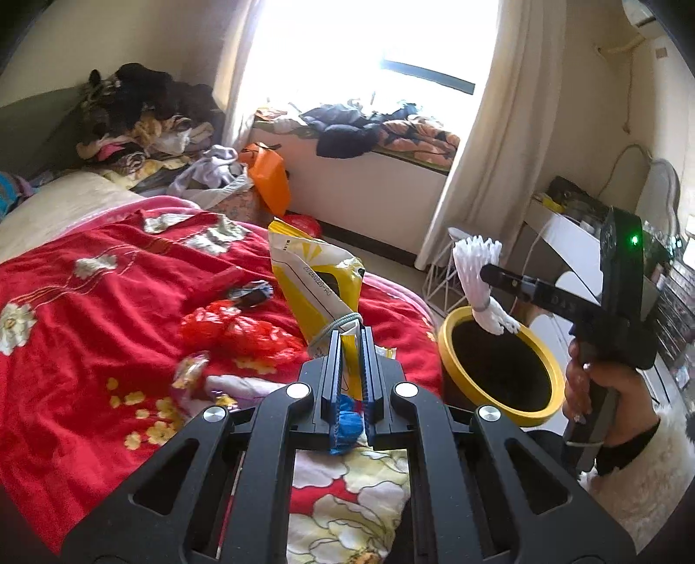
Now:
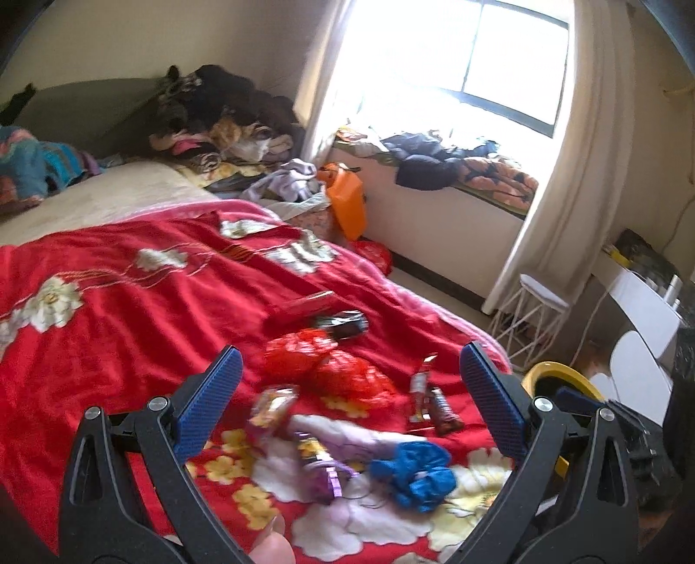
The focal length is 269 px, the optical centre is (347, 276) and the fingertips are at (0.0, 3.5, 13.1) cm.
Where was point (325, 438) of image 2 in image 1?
[236, 393]
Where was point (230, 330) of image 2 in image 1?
[156, 315]
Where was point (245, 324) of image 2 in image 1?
[167, 307]
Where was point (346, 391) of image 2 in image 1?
[253, 351]
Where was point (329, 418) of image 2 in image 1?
[240, 376]
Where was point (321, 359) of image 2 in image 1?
[227, 325]
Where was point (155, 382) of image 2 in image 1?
[100, 370]
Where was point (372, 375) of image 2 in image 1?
[275, 334]
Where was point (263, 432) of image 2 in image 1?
[182, 393]
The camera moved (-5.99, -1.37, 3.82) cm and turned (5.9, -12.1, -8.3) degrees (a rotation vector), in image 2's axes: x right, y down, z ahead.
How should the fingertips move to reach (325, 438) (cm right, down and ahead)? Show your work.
Match in image 1: (236, 393)
Lens distortion: too large to triangulate
Depth ≈ 20.7 cm
Right of the camera ≈ -2.0 cm
Down from the camera ≈ 14.5 cm
Offset = (right, down, depth) − fingertips = (-2.0, 14.5, 20.7) − (0.0, 3.5, 13.1) = (-2.0, 11.0, 7.6) cm
Is that point where the fingertips would close? no
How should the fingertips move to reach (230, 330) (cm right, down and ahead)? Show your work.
Match in image 1: (156, 315)
Lens distortion: too large to triangulate
Depth ≈ 29.6 cm
Right of the camera ≈ -14.0 cm
Down from the camera ≈ 6.6 cm
Offset = (right, down, depth) − fingertips = (-14.0, 6.6, 29.6) − (0.0, 3.5, 13.1) = (-14.0, 3.1, 16.5) cm
Is that point where the fingertips would close? no
